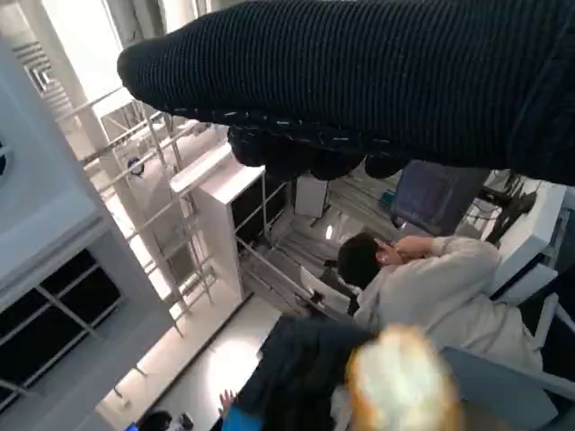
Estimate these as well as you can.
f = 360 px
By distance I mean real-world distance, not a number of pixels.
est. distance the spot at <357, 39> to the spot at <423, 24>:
1.0 centimeters
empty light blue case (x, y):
Not visible
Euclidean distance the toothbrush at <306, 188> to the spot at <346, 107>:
Not in the image
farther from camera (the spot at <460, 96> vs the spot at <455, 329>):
The spot at <455, 329>
